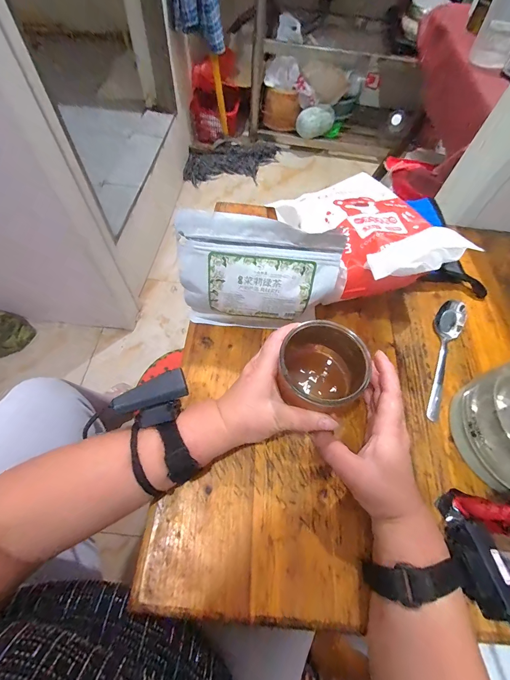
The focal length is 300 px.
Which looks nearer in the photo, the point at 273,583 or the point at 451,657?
the point at 451,657

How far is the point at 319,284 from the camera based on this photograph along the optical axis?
1.143ft

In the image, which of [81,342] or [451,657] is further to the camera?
[81,342]

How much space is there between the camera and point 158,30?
1.043 metres

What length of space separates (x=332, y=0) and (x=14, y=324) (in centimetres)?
168.9

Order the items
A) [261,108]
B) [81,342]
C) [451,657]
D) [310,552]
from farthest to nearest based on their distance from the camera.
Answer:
[261,108], [81,342], [310,552], [451,657]

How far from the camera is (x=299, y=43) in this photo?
1.303 meters

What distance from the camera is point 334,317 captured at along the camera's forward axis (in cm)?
44.0

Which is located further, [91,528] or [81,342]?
[81,342]

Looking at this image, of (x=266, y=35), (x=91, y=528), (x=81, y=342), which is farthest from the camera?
(x=266, y=35)

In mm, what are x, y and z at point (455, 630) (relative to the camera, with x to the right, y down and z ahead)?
(151, 218, 228)

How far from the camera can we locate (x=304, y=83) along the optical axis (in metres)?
1.360

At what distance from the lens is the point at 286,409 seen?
0.298 m

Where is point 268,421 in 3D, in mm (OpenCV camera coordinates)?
(13, 79, 297)

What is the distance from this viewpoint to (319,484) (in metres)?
0.334

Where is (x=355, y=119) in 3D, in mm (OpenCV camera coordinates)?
(518, -1132, 1563)

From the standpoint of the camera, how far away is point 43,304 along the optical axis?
111.6 cm

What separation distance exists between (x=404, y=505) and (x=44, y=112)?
810 mm

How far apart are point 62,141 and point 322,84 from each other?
1356mm

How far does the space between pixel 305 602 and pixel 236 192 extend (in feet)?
4.707

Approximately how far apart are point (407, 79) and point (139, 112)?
1221 mm

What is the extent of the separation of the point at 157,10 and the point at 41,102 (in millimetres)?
796

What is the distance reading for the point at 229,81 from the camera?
1639 millimetres
